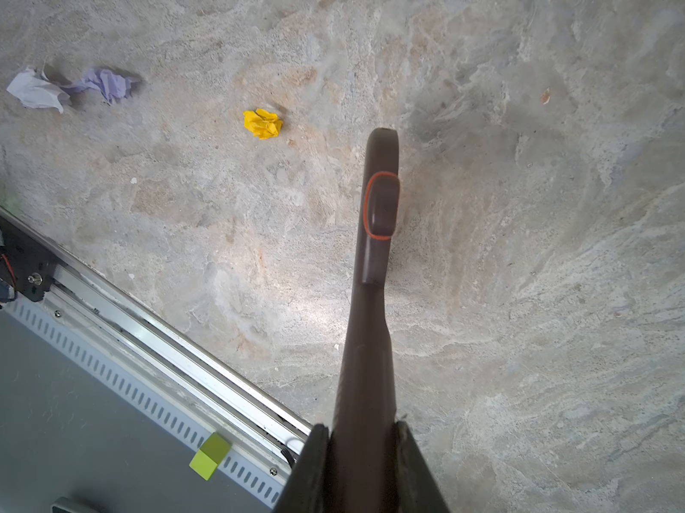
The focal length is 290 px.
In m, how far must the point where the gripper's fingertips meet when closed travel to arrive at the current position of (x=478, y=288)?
0.241

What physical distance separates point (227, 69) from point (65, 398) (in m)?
0.478

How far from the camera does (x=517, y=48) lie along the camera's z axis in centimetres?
26.2

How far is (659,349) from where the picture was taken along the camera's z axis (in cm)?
25.7

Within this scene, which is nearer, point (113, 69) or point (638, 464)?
point (638, 464)

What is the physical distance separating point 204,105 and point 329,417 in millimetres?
363

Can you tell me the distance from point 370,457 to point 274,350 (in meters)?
0.291

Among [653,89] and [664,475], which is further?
[664,475]

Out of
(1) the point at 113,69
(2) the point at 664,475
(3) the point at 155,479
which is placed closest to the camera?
(2) the point at 664,475

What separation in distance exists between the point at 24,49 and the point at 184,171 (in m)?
0.239

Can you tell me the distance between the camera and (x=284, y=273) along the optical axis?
0.331 metres

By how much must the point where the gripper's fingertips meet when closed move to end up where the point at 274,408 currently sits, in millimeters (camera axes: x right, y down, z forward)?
(-86, 121, 259)

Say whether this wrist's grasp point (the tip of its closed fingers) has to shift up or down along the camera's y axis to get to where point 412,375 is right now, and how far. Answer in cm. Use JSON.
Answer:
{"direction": "down", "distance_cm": 6.8}

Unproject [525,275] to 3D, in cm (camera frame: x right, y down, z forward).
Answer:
(18.0, 1.9, 27.7)

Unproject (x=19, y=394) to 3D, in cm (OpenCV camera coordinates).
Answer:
(-48.5, 19.5, 43.6)

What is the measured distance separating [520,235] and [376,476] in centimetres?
27.2

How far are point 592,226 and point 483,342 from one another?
14.2cm

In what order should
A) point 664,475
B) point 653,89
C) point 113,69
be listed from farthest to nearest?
point 113,69 → point 664,475 → point 653,89

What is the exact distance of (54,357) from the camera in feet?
1.356

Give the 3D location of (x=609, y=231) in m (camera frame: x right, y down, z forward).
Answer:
(0.245, -0.021, 0.258)

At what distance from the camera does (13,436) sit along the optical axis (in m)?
0.449

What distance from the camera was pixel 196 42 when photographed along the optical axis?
326mm

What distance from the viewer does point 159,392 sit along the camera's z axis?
1.254 ft

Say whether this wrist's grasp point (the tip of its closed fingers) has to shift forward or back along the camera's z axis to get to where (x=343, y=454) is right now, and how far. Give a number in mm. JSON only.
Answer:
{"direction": "back", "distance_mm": 17}

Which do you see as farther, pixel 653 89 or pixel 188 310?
pixel 188 310

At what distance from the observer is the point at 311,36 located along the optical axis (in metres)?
0.300

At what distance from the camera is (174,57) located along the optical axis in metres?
0.333
